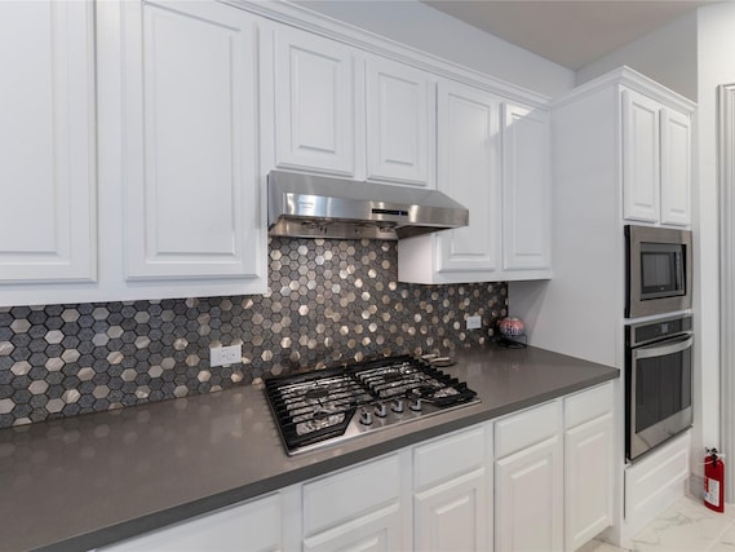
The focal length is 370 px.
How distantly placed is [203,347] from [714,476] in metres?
2.84

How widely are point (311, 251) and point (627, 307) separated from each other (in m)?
1.57

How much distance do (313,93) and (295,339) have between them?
1043mm

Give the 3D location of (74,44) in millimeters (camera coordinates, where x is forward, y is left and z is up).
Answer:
(1036, 823, 649)

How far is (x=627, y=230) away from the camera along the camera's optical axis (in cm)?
184

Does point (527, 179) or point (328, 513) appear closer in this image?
point (328, 513)

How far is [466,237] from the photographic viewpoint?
1847 mm

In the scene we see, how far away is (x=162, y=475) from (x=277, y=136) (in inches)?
44.1

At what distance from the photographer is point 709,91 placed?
2.21 m

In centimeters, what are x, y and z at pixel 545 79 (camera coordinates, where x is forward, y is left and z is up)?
(267, -128, 141)

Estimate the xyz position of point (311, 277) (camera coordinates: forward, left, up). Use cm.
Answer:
(176, 26, -1)

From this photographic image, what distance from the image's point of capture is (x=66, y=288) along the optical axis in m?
1.04

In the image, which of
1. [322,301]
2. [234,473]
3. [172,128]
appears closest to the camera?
[234,473]

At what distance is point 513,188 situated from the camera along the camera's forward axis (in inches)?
79.0

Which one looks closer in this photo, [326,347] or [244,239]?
[244,239]

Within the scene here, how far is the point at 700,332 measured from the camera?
2204mm

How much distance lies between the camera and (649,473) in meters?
1.98

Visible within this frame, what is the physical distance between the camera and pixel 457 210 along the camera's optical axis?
1561mm

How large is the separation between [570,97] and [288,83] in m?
1.57

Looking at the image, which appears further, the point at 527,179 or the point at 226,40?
the point at 527,179

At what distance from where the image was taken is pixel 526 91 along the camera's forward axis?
6.68 ft

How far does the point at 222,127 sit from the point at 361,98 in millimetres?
584

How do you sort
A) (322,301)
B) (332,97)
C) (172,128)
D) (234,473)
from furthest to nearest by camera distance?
1. (322,301)
2. (332,97)
3. (172,128)
4. (234,473)
